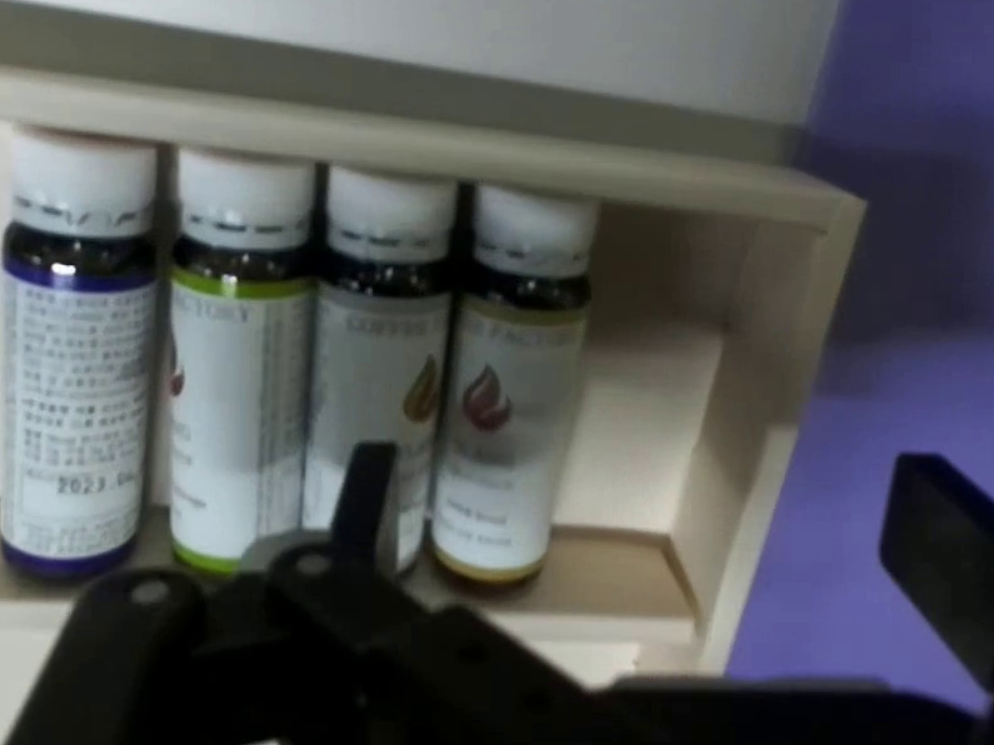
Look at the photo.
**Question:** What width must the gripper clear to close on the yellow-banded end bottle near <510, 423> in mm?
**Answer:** 25mm

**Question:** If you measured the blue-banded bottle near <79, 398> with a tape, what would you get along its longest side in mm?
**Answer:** 80mm

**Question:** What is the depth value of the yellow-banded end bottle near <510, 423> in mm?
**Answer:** 174mm

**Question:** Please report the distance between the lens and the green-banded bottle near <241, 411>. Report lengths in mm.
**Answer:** 165mm

